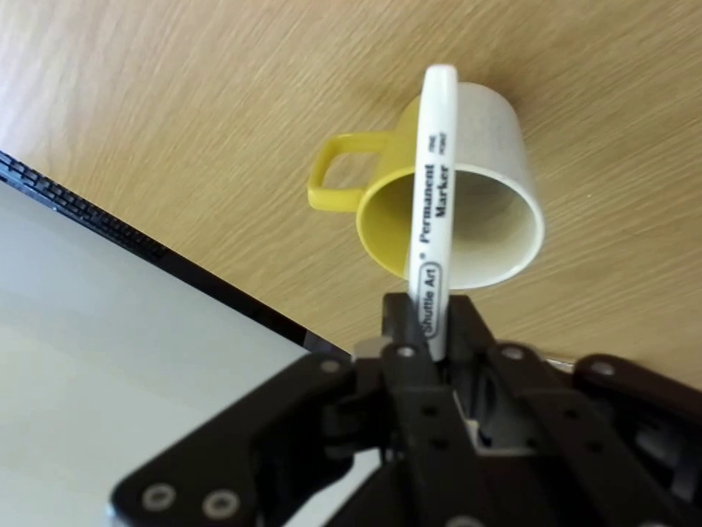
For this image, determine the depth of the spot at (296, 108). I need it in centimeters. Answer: approx. 37 centimeters
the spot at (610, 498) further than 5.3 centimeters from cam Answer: yes
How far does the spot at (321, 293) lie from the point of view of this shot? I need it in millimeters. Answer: approx. 543 millimeters
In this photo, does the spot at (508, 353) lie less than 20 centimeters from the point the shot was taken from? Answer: yes
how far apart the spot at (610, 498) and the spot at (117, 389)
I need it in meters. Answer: approx. 0.68 meters
